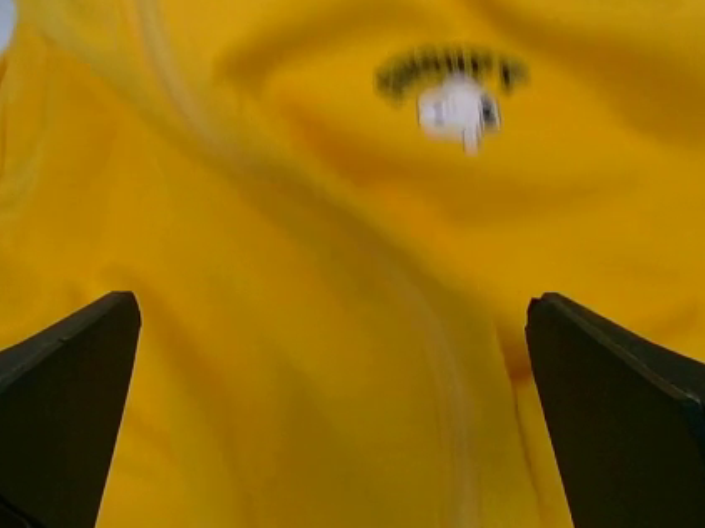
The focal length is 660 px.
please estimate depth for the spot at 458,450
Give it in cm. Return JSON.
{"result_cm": 23.9}

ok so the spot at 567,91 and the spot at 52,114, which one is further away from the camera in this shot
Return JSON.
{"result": "spot at 52,114"}

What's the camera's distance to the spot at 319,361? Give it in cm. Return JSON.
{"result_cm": 26.4}

